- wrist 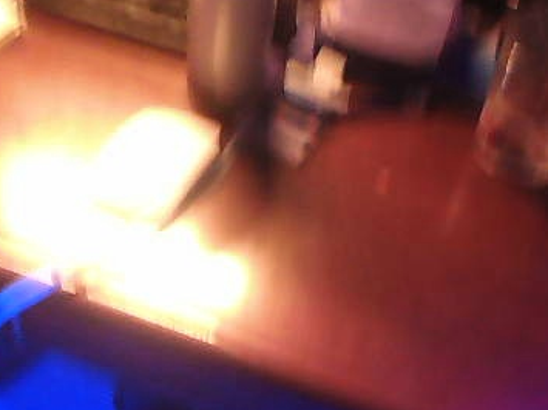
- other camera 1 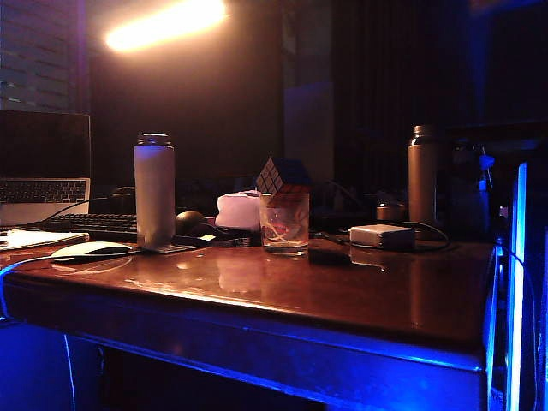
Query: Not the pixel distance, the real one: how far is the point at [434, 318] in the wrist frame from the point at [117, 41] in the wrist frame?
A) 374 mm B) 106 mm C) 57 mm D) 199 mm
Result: A) 374 mm
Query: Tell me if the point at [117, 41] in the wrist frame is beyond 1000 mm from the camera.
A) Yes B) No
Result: B) No
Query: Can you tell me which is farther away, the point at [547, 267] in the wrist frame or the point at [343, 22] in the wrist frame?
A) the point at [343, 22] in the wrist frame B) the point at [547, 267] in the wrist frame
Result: A) the point at [343, 22] in the wrist frame
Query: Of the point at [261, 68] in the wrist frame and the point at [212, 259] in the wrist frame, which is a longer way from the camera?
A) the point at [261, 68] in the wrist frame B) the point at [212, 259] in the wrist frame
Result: A) the point at [261, 68] in the wrist frame
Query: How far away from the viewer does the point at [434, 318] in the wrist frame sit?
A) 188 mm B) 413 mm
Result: B) 413 mm
